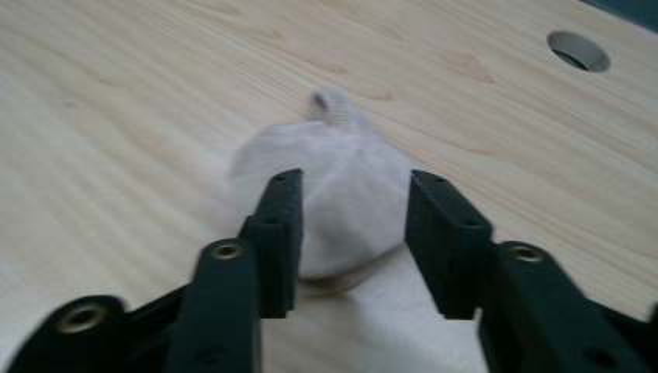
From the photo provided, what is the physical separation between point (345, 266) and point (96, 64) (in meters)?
0.175

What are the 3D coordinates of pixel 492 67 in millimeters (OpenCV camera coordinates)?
(114, -82, 232)

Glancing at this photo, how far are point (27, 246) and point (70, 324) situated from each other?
0.335 feet

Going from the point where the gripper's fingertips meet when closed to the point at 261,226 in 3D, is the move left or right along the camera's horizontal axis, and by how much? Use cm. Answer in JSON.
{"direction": "left", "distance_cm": 2.3}

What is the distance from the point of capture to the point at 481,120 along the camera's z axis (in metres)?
0.202

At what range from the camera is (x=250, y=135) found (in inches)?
6.75

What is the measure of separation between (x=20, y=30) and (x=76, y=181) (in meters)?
0.113

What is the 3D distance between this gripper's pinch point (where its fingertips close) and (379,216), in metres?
0.019

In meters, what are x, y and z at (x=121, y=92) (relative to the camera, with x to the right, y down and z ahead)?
(-0.107, -0.049, 0.174)

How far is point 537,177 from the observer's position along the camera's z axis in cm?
18.4

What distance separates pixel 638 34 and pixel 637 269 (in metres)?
0.241

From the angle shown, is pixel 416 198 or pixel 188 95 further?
pixel 188 95

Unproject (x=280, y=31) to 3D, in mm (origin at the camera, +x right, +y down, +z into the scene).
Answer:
(-31, -100, 219)

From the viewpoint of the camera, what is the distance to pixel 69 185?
0.472 feet

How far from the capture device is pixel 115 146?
0.515 ft

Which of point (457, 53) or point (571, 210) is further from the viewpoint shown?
point (457, 53)

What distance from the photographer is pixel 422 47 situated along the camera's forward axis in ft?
0.764

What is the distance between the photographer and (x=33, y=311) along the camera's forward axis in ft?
0.386

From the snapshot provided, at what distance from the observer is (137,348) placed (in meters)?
0.061

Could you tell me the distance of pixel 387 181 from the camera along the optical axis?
14.2 centimetres

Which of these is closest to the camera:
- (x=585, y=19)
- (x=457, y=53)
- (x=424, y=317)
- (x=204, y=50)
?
(x=424, y=317)

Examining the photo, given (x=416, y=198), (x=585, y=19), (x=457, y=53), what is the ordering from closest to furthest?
(x=416, y=198)
(x=457, y=53)
(x=585, y=19)

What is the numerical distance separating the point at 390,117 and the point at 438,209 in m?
0.120

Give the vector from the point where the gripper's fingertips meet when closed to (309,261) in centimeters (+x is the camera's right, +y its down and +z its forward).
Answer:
(-1.5, 1.9, 0.0)

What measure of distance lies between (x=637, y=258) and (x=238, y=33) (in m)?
0.253

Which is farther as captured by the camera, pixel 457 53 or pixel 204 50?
pixel 457 53

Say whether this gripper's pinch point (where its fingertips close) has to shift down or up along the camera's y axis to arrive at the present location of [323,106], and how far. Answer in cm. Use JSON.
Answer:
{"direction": "up", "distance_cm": 4.9}
